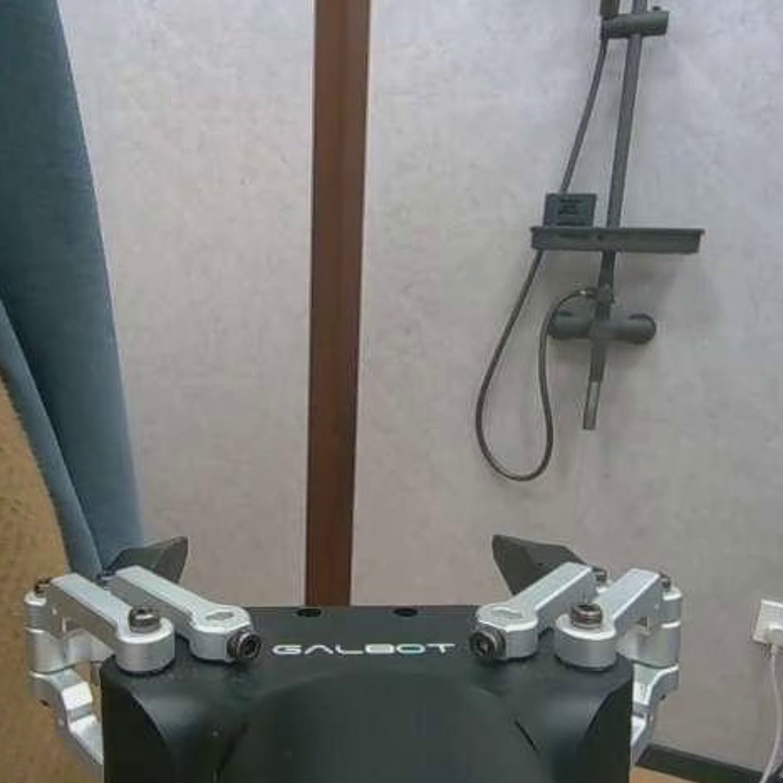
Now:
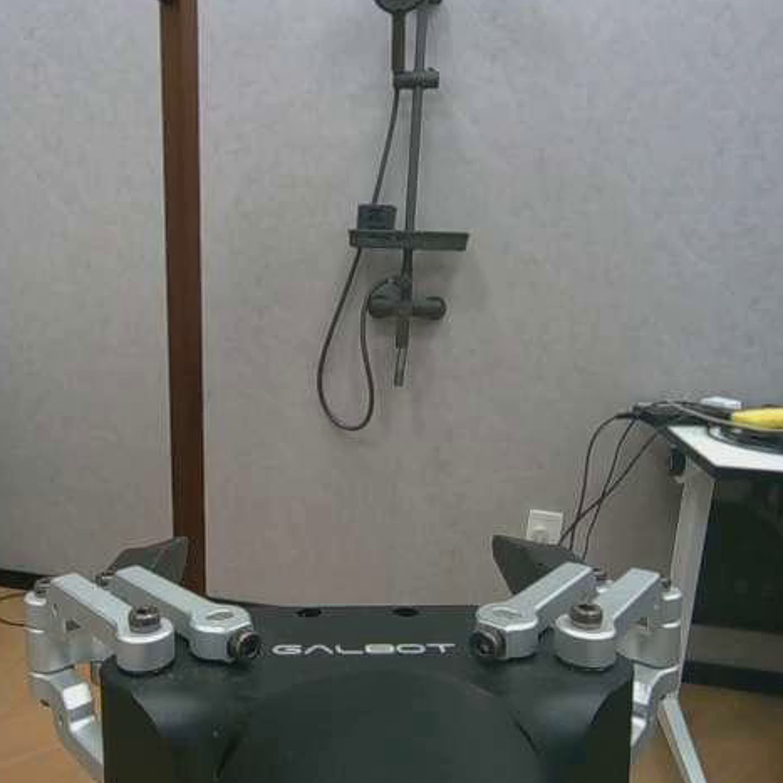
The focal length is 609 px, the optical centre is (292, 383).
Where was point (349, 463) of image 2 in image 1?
[510, 518]
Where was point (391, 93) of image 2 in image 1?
[596, 45]
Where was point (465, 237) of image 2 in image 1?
[697, 235]
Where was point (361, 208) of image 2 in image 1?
[549, 199]
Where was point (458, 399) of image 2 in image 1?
[666, 448]
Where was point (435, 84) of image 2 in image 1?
[661, 29]
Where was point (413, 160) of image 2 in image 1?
[625, 134]
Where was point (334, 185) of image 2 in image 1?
[509, 170]
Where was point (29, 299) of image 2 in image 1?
[137, 306]
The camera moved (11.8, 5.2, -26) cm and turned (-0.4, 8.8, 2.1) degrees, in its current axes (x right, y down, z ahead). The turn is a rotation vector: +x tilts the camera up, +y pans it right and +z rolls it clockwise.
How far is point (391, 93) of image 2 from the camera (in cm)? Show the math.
In image 1: (596, 45)
Lens distortion: small
With the camera's turn undone = (596, 45) rotated by (0.4, -8.8, -2.1) degrees = (476, 51)
Shift in x = 476 − 391 = 85 px
Pixels from centre = 476 − 292 = 184 px
Depth = (focal length × move right − pixels from centre × move ahead) / shift = (609 × 11.8 − 184 × (-26)) / 85 = (7186.2 − (-4784)) / 85 = 11970.2 / 85 = 140.8 cm
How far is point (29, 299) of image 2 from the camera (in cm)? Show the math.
In image 1: (137, 306)
Lens distortion: small
With the camera's turn undone = (137, 306) rotated by (0.4, -8.8, -2.1) degrees = (29, 305)
Shift in y = 305 − 299 = 6 px, too small to triangulate
Depth ≈ 166.2 cm
